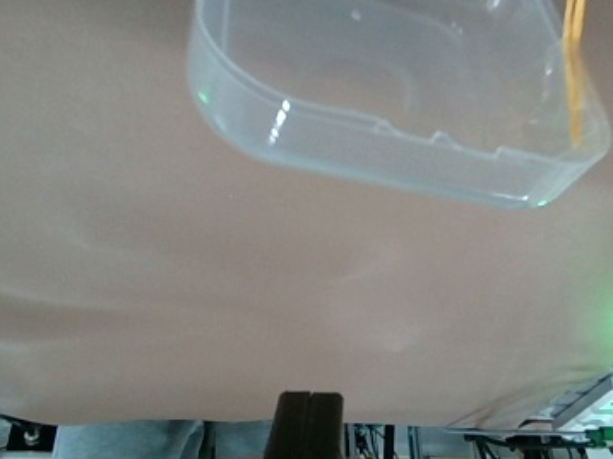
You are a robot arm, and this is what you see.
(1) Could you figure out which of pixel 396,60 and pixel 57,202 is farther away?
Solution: pixel 57,202
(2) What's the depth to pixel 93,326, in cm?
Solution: ~55.5 cm
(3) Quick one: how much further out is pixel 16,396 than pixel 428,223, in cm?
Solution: ~26.6 cm
